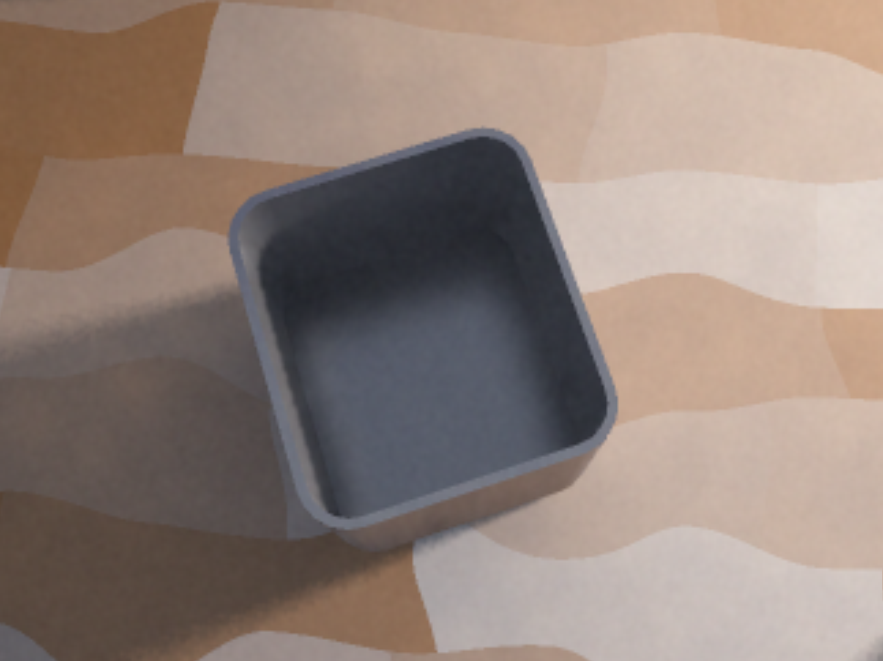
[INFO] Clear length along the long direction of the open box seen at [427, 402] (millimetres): 72 mm
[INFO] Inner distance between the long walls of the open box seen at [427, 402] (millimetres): 65 mm
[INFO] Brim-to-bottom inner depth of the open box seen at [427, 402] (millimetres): 64 mm
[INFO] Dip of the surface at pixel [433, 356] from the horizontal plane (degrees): 0°
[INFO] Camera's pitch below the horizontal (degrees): 76°
